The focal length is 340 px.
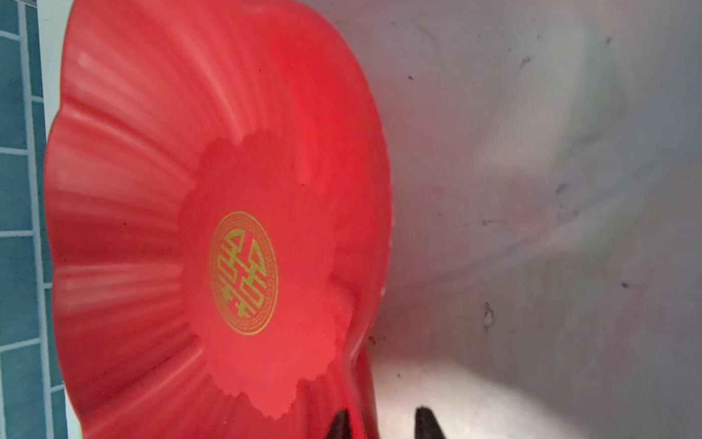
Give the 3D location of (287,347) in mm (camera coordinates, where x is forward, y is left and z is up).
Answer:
(154, 28, -54)

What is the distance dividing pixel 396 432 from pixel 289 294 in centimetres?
6.6

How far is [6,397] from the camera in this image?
442mm

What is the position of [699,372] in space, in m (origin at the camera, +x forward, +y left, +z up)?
(0.072, -0.081, -0.033)

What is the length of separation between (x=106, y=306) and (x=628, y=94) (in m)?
0.252

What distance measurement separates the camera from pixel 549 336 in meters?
0.092

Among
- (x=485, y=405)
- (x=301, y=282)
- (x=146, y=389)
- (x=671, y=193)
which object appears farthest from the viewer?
(x=146, y=389)

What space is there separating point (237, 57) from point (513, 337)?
138 millimetres

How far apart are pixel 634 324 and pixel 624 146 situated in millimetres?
42

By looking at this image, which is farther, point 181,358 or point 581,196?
point 181,358

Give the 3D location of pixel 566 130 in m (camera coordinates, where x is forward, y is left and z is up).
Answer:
(0.088, -0.058, 0.022)

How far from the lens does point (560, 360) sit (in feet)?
0.295

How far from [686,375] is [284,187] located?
136 millimetres

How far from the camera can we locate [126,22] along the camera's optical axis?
0.535ft

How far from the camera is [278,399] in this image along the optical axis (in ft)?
0.529

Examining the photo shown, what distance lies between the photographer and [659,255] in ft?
0.250

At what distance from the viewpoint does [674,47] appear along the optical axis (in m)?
0.074

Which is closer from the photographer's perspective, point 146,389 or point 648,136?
point 648,136

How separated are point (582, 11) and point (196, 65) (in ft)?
0.481

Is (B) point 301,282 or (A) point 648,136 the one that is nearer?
(A) point 648,136

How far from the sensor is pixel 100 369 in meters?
0.197

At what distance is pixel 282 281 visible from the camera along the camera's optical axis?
0.152 m

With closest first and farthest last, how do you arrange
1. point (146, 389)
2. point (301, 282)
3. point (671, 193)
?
point (671, 193) → point (301, 282) → point (146, 389)
